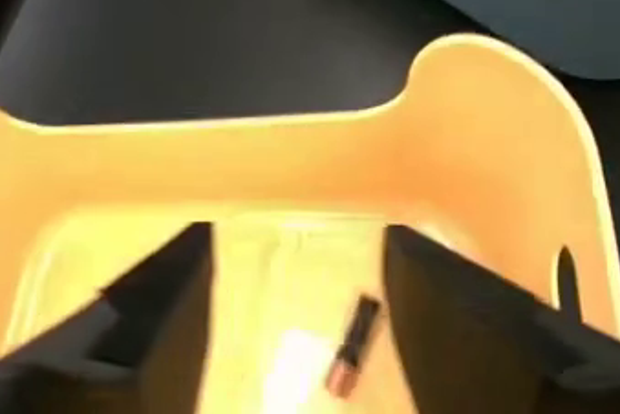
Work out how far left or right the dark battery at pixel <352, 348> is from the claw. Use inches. Right 1.4 inches
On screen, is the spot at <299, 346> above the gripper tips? No
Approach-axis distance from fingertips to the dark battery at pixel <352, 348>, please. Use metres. About 0.115 metres
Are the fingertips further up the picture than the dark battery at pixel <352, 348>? Yes
